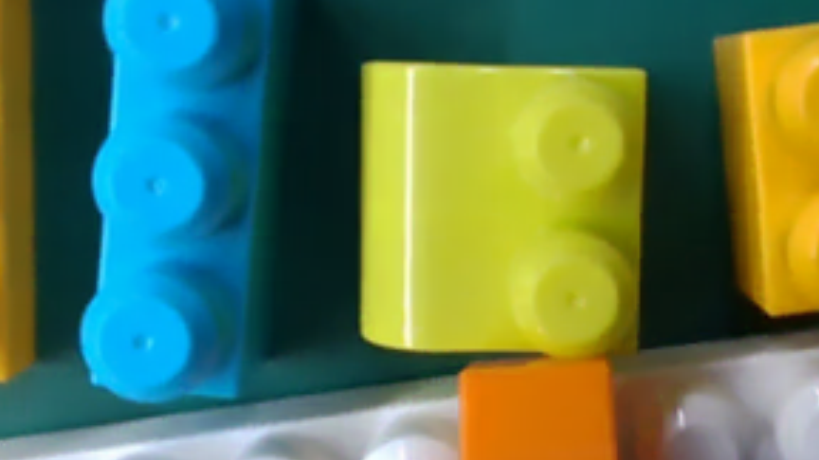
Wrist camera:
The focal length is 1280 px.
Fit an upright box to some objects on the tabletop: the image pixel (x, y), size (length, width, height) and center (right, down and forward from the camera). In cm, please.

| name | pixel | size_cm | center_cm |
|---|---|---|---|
| yellow toy brick | [501, 208] | [6.2, 6.0, 5.8] | [2.1, -0.5, 29.0] |

